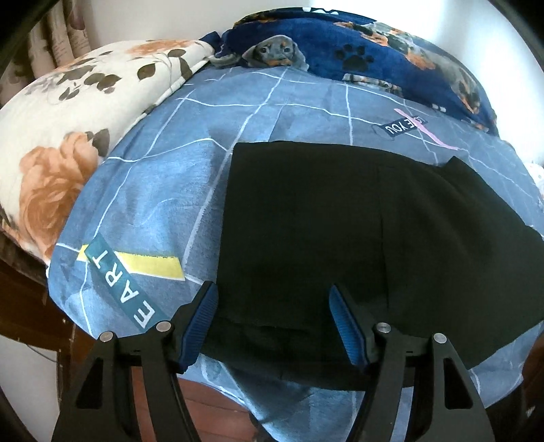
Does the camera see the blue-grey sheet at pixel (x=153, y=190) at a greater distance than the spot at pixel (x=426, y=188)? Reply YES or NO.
YES
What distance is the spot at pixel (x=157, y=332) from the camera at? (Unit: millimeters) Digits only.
66
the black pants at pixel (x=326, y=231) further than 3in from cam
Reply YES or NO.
YES
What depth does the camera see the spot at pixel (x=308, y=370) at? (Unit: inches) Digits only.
3.9
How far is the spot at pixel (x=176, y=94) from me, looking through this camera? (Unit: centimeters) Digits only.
30.7
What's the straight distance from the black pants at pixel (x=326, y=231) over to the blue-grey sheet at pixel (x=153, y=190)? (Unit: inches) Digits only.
6.2
